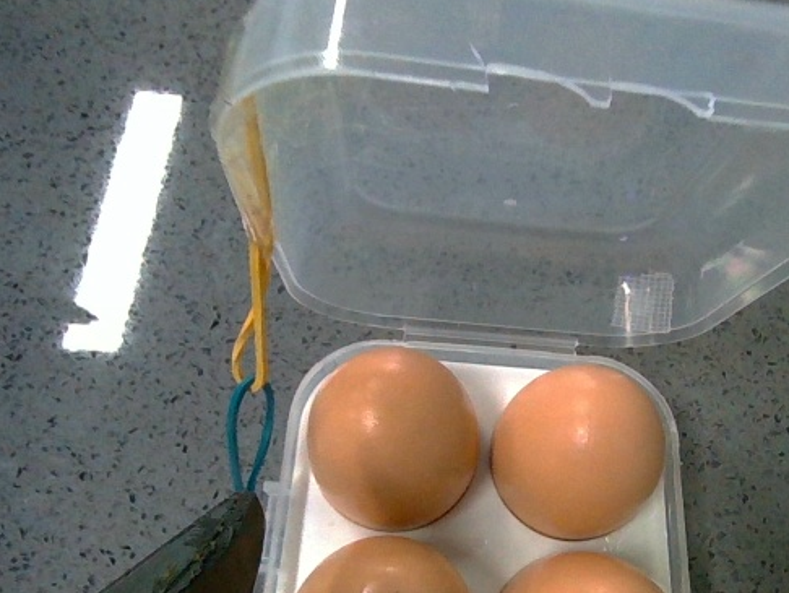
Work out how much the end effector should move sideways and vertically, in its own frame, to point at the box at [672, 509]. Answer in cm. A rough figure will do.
right 4, then down 4
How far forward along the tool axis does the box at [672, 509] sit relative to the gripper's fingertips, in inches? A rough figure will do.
2
